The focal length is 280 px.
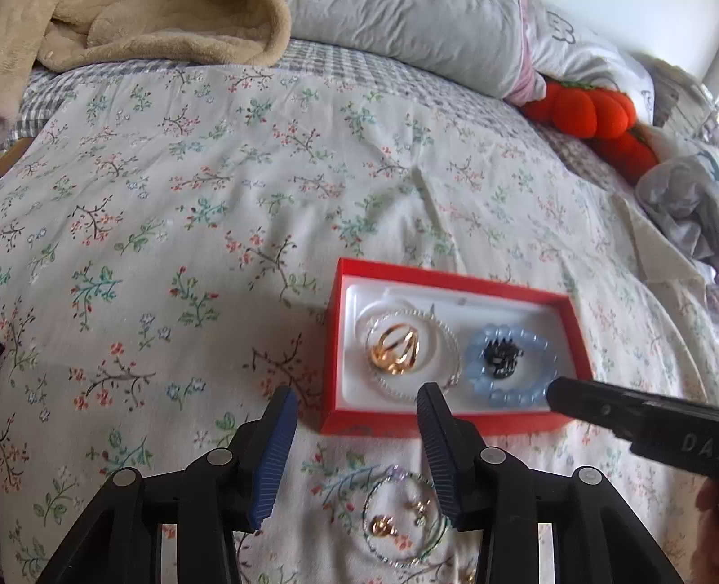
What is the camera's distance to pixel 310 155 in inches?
14.18

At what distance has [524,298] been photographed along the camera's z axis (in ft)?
0.726

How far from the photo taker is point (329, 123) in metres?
0.372

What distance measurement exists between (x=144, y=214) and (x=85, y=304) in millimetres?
95

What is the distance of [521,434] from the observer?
21.0cm

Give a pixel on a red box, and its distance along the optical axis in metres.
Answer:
[450, 290], 0.216 metres

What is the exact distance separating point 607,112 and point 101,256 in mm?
985

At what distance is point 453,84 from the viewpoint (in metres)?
0.599

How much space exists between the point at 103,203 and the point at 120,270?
0.292 ft

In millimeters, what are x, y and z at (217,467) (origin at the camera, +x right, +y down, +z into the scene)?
(-35, 40, 67)

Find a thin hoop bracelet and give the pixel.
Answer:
[405, 520]

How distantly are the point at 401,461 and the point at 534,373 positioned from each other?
0.351ft

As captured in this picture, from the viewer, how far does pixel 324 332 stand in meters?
0.228

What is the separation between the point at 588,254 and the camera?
0.389 metres

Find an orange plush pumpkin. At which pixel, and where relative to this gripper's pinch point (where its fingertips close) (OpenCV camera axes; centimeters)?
(579,110), offset (53.4, -50.4, 43.4)

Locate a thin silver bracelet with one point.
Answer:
[452, 360]

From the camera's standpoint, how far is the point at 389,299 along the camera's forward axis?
0.210 m

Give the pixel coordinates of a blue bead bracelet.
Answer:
(512, 397)

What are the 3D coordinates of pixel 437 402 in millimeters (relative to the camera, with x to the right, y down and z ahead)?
(24, 31, 98)

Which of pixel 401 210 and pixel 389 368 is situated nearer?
pixel 389 368

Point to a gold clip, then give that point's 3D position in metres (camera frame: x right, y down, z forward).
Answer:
(396,353), at (0.020, 0.029, 0.187)

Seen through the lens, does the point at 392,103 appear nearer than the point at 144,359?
No

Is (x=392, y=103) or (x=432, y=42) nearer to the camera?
(x=392, y=103)
